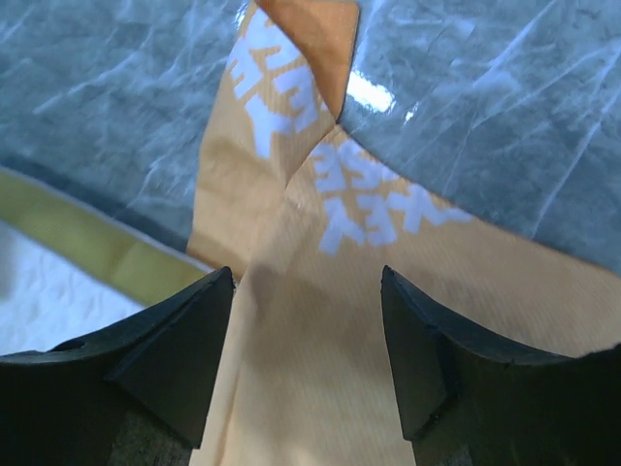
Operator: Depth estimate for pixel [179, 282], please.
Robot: 178 mm
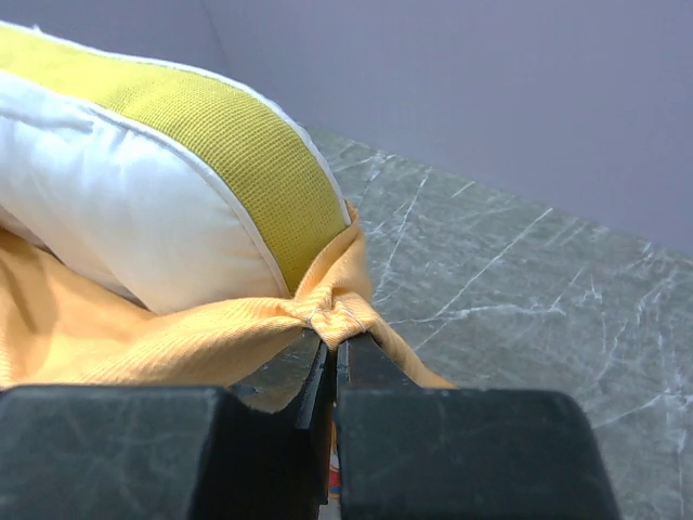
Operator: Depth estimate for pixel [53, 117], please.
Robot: 174 mm
